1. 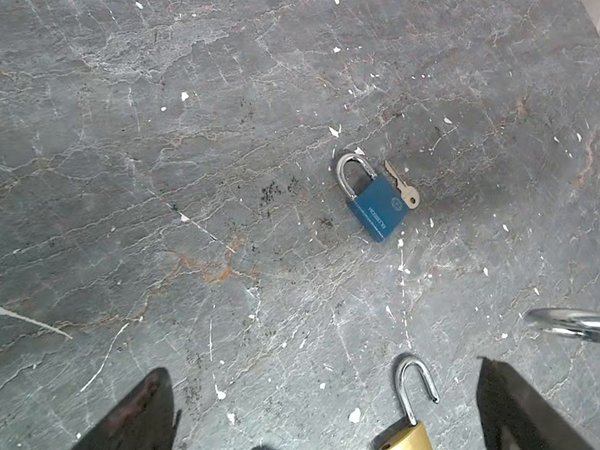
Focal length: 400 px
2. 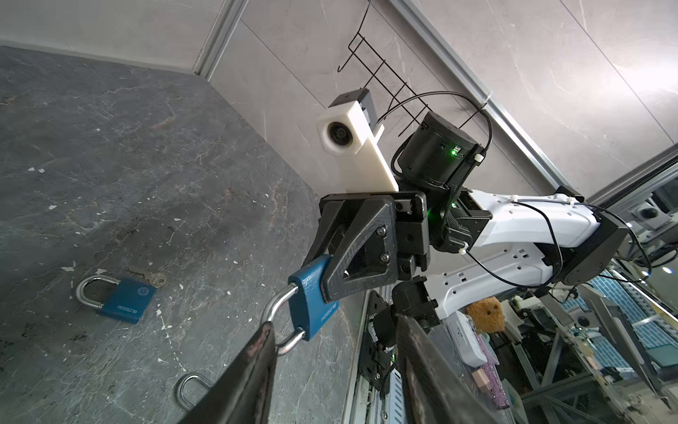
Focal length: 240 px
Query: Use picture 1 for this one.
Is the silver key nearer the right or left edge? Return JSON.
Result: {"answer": "right"}
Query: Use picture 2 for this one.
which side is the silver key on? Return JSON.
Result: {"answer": "left"}
